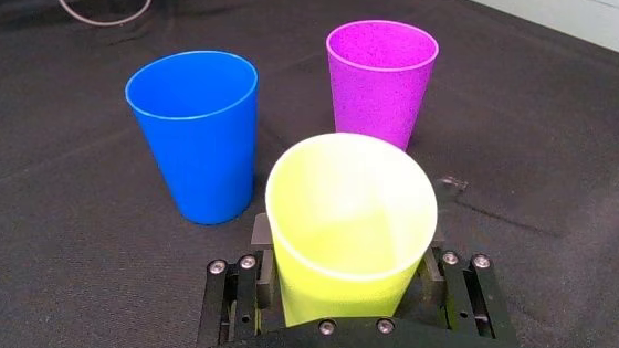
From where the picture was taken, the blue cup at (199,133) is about 7.6 inches away.
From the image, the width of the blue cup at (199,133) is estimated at 2.2 inches.
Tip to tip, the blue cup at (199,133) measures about 3.7 inches.
